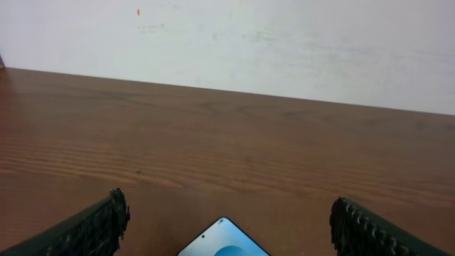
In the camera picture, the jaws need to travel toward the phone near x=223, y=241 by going down.
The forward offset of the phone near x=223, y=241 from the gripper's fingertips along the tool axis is 97 millimetres.
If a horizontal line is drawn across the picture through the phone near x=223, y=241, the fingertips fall above it.
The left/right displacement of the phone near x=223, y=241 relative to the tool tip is 5 millimetres to the left.
